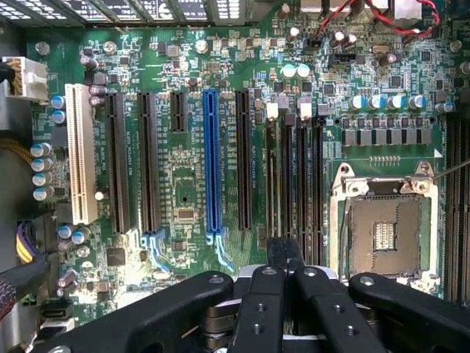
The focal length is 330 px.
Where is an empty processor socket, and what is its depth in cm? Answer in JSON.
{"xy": [383, 233], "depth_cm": 22.5}
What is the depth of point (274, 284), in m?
0.103
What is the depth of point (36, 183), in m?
0.203
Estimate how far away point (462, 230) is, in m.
0.230
